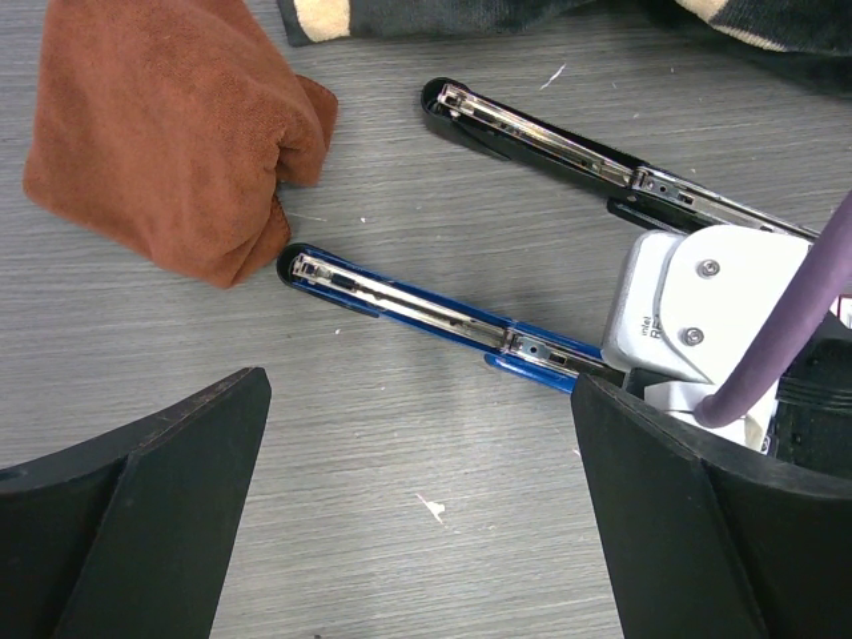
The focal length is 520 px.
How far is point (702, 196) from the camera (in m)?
0.32
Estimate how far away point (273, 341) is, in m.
0.33
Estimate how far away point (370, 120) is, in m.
0.34
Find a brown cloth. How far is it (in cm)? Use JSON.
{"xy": [176, 116], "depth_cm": 24.8}
